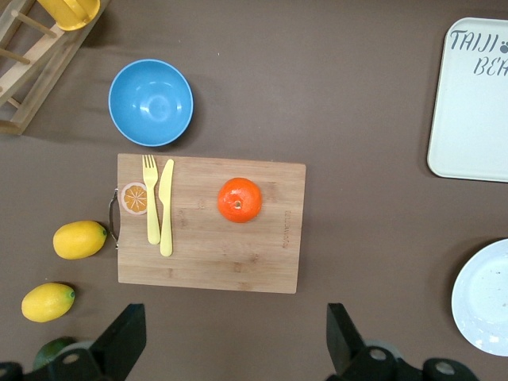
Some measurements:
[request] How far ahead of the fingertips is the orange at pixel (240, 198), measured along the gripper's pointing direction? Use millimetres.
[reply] 321
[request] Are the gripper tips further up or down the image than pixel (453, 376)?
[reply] up
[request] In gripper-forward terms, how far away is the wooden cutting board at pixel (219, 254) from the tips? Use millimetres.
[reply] 387
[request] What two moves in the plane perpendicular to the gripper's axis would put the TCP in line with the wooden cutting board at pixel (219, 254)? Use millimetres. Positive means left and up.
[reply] [58, -81]
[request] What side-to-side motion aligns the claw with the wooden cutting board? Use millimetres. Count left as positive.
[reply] 58
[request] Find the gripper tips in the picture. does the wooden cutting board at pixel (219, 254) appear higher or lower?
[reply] higher
